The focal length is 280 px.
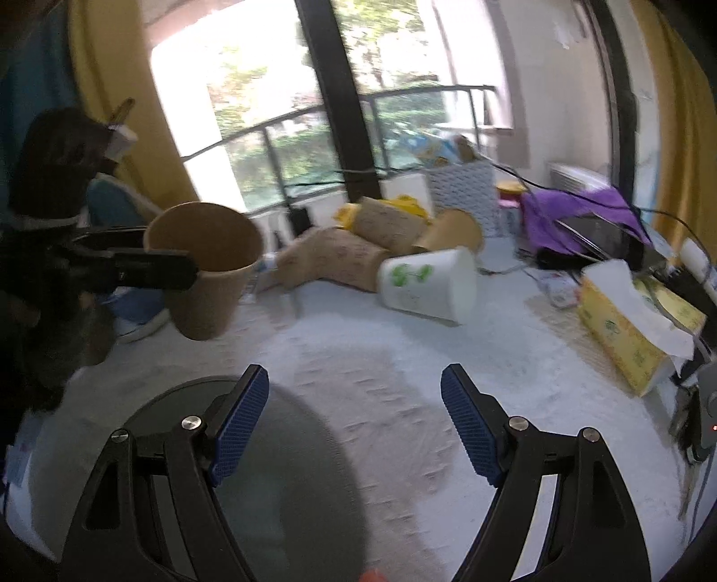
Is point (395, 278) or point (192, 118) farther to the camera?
point (192, 118)

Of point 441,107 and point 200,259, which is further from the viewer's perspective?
point 441,107

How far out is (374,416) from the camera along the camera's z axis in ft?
0.663

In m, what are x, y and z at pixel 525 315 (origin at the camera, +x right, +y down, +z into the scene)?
(0.169, 0.022, 0.237)

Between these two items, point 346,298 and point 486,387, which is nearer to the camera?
point 486,387

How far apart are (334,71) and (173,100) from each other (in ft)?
6.326

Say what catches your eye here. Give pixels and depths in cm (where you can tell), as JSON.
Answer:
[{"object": "yellow tissue box", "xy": [628, 331]}, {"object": "dark round mat", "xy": [278, 493], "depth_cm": 15.6}, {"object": "white table", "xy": [403, 381], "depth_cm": 22.3}, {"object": "white basket", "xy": [462, 193], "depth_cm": 34.3}]

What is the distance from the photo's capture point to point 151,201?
370mm

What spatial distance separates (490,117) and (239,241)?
231.5cm

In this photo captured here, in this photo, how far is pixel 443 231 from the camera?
0.306m

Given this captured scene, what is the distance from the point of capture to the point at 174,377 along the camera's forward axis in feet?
0.941

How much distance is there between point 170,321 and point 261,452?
34.3 centimetres

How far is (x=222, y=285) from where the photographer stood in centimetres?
13.9

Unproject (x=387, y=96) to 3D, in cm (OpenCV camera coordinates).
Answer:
(23.3, -141.8, 160.7)

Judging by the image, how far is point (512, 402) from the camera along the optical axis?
17.3 cm

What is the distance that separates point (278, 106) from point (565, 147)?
2202 mm

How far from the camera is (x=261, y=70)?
129.8 cm

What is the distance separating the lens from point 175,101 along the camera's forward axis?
1.335 metres
